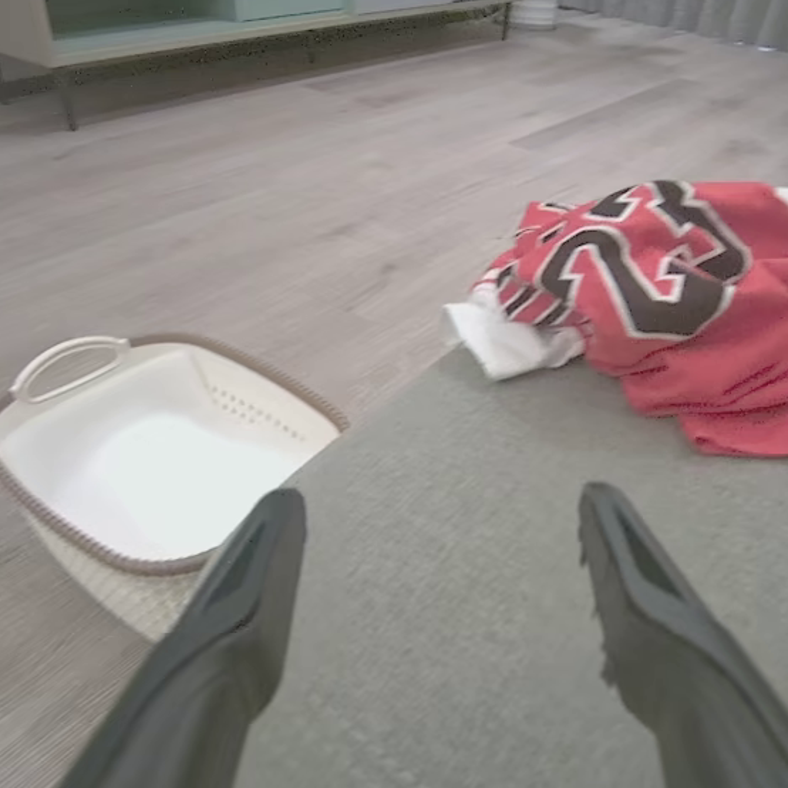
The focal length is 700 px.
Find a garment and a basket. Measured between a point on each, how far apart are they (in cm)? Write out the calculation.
Garment: at (696, 295), depth ≈ 26.0 cm
Basket: at (154, 454), depth ≈ 66.3 cm
Gap in the image plane ≈ 37.3 cm
Depth gap = 66.3 - 26.0 = 40.3 cm
Distance = √(gap in the image plane² + depth gap²) = √(37.3² + 40.3²) = 54.9 cm
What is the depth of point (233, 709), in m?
0.08
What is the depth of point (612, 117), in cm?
204.4
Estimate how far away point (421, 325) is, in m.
1.06
